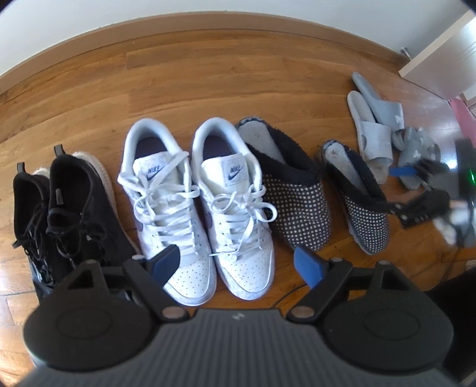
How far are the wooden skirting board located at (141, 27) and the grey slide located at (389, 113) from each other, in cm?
72.6 cm
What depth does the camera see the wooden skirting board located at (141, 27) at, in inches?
14.8 in
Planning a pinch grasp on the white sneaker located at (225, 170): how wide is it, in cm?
7.9 cm
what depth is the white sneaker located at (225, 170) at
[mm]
274 mm
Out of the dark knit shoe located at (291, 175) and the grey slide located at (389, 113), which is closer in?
the dark knit shoe
